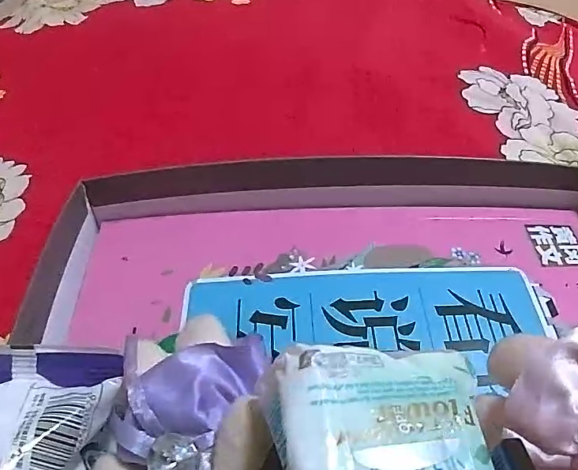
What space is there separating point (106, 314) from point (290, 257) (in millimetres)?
93

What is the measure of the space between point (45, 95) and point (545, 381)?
39.6 centimetres

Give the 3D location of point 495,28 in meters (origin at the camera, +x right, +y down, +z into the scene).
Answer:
(0.195, -0.222, 0.435)

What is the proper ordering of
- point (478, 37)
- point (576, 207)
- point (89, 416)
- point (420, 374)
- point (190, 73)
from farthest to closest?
point (478, 37) > point (190, 73) > point (576, 207) > point (89, 416) > point (420, 374)

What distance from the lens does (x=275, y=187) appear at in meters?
0.254

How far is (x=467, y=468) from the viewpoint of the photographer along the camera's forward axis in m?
0.087

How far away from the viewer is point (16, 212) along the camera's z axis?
26.2cm

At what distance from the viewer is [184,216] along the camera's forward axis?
0.848 feet

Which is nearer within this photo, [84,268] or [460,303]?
[460,303]

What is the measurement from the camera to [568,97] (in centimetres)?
35.7

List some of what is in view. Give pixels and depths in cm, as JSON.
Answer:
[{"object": "red flowered blanket", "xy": [288, 88], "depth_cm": 34.5}, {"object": "pink bow", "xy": [572, 403], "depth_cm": 11.2}, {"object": "purple bow", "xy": [185, 429], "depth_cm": 12.4}]

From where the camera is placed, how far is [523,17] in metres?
0.469

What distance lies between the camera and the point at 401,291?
217mm

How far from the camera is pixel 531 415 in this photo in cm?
11.8

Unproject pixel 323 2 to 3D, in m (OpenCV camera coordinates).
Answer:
(0.022, -0.236, 0.452)

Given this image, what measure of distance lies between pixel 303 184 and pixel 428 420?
6.83 inches

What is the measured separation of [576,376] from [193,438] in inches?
4.38
